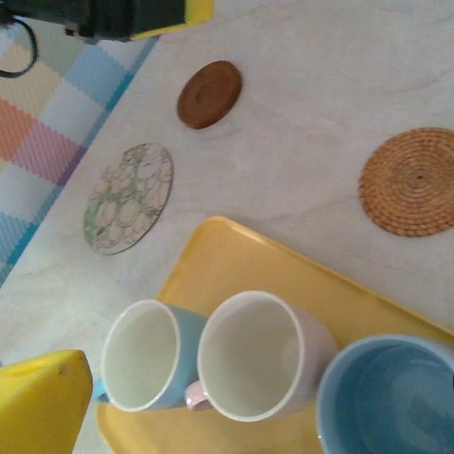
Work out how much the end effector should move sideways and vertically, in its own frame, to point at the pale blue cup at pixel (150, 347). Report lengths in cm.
left: 11cm, down: 17cm

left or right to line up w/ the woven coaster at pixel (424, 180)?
right

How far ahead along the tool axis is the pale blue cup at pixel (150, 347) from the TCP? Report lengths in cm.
18cm

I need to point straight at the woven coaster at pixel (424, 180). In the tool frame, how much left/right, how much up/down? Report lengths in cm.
right: 14cm, down: 3cm

